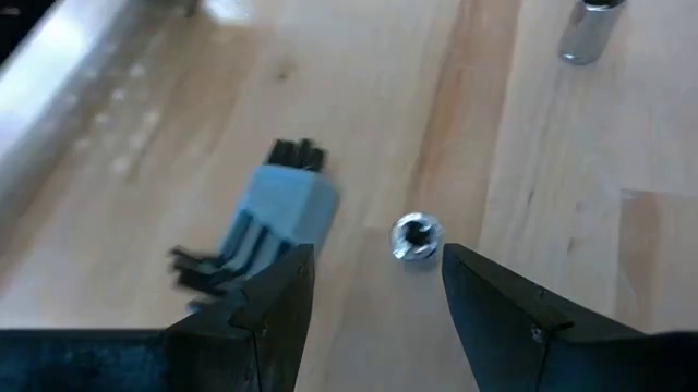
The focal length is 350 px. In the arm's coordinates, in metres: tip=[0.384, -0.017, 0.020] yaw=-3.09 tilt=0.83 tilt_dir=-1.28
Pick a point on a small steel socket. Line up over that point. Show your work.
Small steel socket: at (414, 236)
Where the gripper would land: (396, 279)
Error right in the image ≈ 0.009 m
Error up in the image ≈ 0.010 m
Image right, in the arm's axes = (cos(yaw), sin(yaw)) = (cos(-3.09), sin(-3.09)) = (-0.999, -0.052)
Image up, in the arm's axes = (-sin(yaw), cos(yaw)) = (0.052, -0.999)
Move = error right × image right + error up × image up = 0.009 × (-0.999, -0.052) + 0.010 × (0.052, -0.999) = (-0.008, -0.010) m
Target = tip + move = (0.384, -0.017) + (-0.008, -0.010) = (0.376, -0.027) m
Length of the move = √((-0.008)² + (-0.010)²) = 0.013 m
Lined up already (within 0.02 m)? 0.013 < 0.02, so yes
